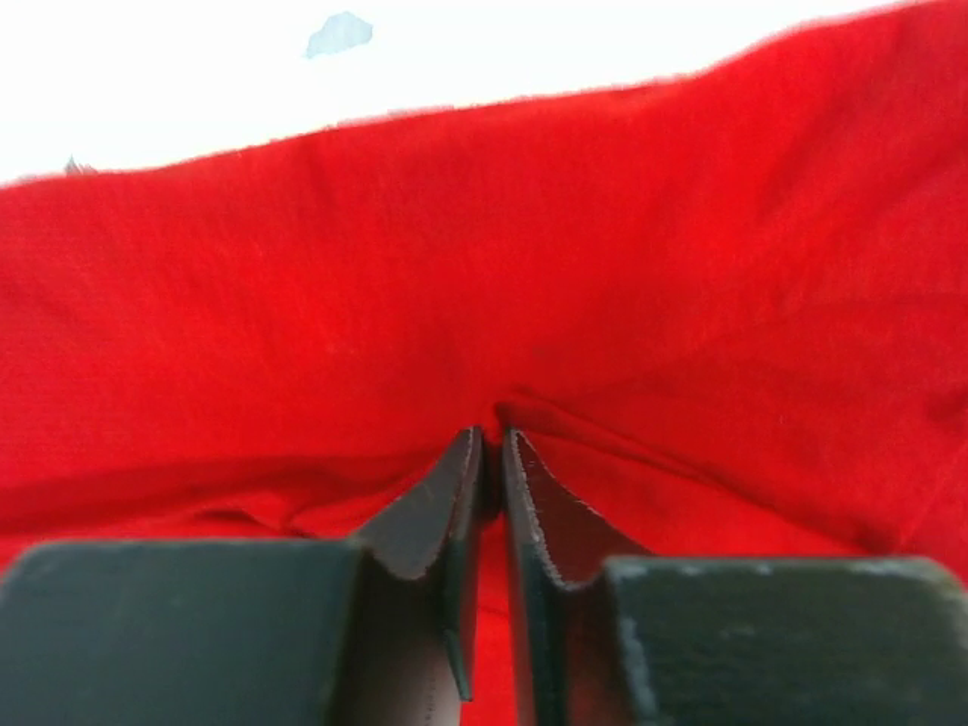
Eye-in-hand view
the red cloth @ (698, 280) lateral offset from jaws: 5.1 cm right
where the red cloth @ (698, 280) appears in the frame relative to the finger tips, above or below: above
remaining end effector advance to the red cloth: 2.9 cm
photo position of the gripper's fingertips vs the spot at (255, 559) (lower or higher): higher
